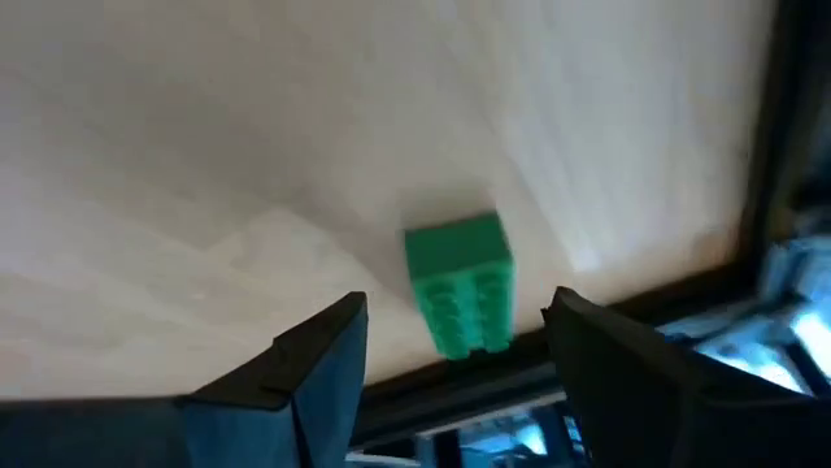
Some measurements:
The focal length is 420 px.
Tell me how wide the green block is.
3.1 centimeters
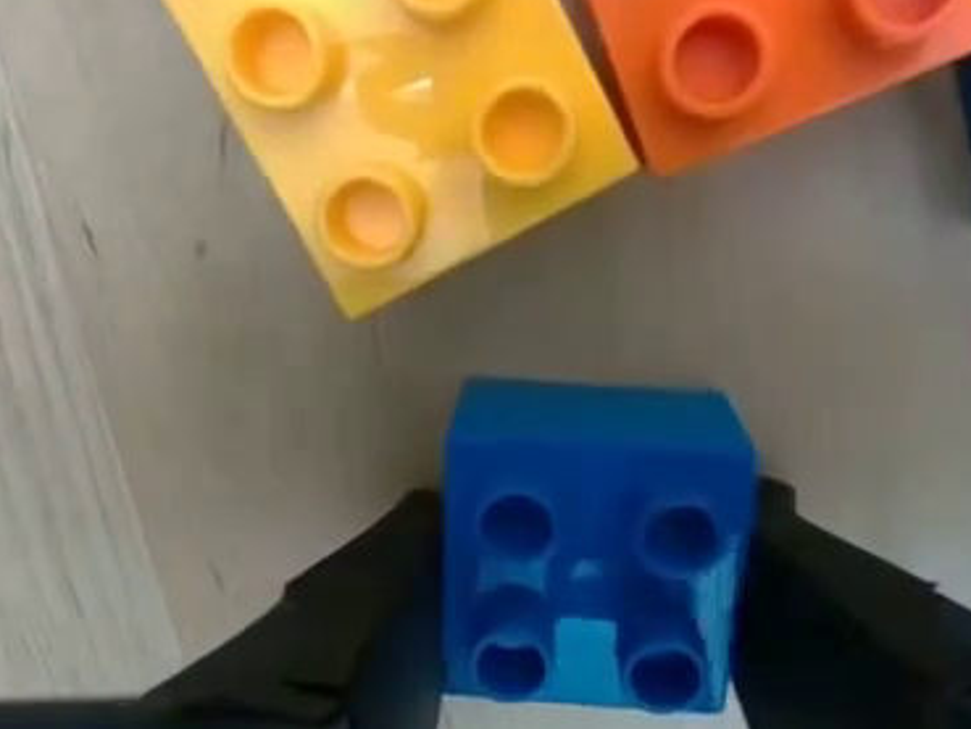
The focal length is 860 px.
Tell me how wide the small blue block at (593, 580) is.
3.0 centimeters
